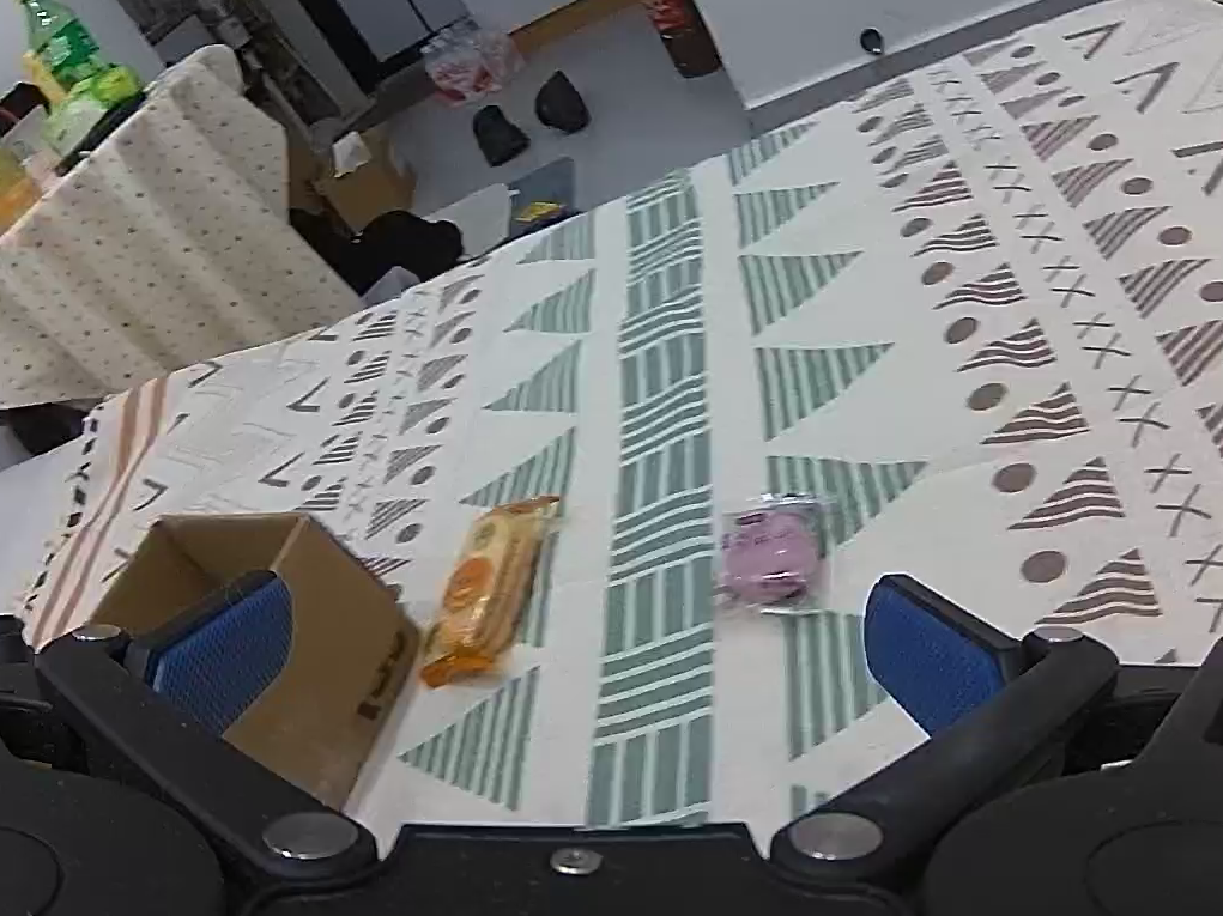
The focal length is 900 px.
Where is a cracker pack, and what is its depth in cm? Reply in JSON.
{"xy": [491, 587], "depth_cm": 41.5}
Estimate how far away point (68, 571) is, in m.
0.741
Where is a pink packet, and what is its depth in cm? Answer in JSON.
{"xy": [773, 551], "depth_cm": 34.8}
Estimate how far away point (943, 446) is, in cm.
36.3
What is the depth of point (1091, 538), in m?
0.291
